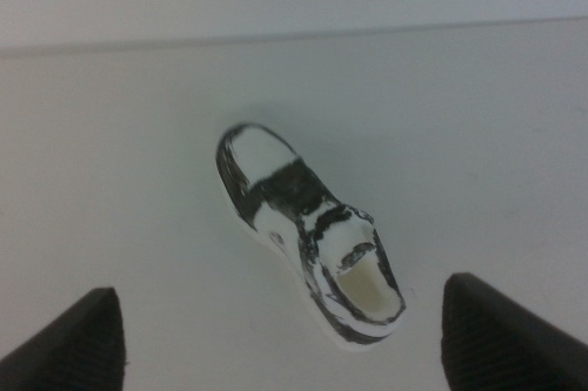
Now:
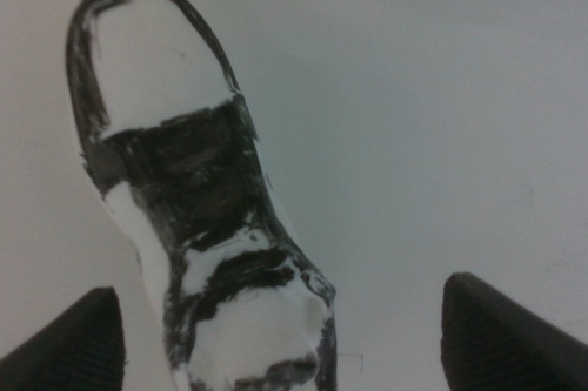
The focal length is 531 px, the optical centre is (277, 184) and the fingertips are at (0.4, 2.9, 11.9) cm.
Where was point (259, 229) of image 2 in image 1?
[329, 201]
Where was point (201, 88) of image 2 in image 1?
[283, 156]
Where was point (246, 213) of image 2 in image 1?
[321, 196]
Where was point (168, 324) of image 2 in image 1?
[303, 246]
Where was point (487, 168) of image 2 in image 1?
[444, 170]
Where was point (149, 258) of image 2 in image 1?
[284, 230]
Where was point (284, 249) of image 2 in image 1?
[343, 206]
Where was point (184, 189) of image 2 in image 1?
[291, 195]
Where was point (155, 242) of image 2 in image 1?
[286, 220]
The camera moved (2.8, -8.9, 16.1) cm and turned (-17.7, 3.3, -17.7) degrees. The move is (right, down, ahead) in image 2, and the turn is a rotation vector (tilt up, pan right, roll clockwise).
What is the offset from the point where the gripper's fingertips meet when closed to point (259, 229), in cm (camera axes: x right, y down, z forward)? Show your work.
Match in image 1: (329, 201)
Lens distortion: small
With the camera's turn undone = (329, 201) rotated by (17.7, -3.3, 17.7) degrees = (318, 47)
Parallax in y = 47 − 229 = -182 px
Pixels from centre = 47 − 184 = -137 px
Depth = (focal length × move down − pixels from centre × move ahead) ÷ parallax = (531 × (-8.9) − (-137) × 16.1) ÷ (-182) = (-4725.9 − (-2205.7)) ÷ (-182) = -2520.2 ÷ (-182) = 13.8 cm
Right of the camera = (x − centre x) × depth ÷ focal length = (259 − 277) × 13.8 ÷ 531 = -0.5 cm
Down from the camera = (y − centre y) × depth ÷ focal length = (229 − 184) × 13.8 ÷ 531 = 1.2 cm
Offset = (right, down, depth) − fingertips = (-0.5, 1.2, 13.8) − (0.4, 2.9, 11.9) = (-0.9, -1.7, 1.9) cm
Between the fingers? no
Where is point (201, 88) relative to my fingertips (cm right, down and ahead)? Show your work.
Match in image 1: (283, 156)
Lens distortion: small
With the camera's turn undone = (283, 156) rotated by (17.7, -3.3, 17.7) degrees = (287, -16)
Parallax in y = -16 − 88 = -104 px
Pixels from centre = -16 − 184 = -200 px
Depth = (focal length × move down − pixels from centre × move ahead) ÷ parallax = (531 × (-8.9) − (-200) × 16.1) ÷ (-104) = (-4725.9 − (-3220)) ÷ (-104) = -1505.9 ÷ (-104) = 14.5 cm
Right of the camera = (x − centre x) × depth ÷ focal length = (201 − 277) × 14.5 ÷ 531 = -2.1 cm
Down from the camera = (y − centre y) × depth ÷ focal length = (88 − 184) × 14.5 ÷ 531 = -2.6 cm
Offset = (right, down, depth) − fingertips = (-2.1, -2.6, 14.5) − (0.4, 2.9, 11.9) = (-2.5, -5.5, 2.6) cm
Between the fingers? no
